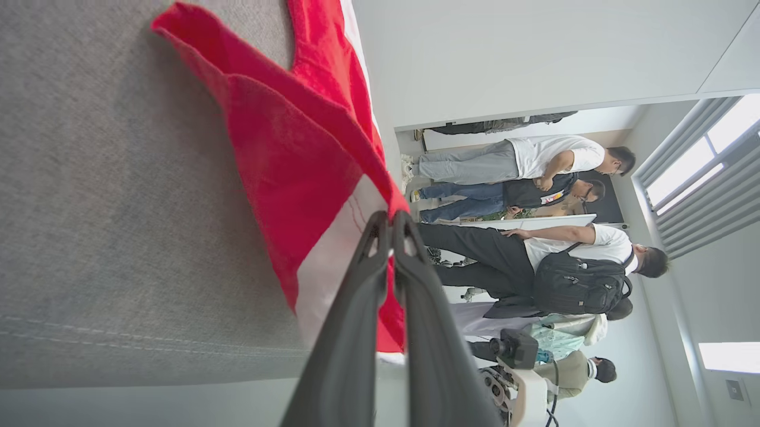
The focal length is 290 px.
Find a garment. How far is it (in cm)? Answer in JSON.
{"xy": [502, 273], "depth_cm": 159.6}
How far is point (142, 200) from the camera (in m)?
0.128
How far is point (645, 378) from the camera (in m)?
2.452
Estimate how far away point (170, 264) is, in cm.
14.6
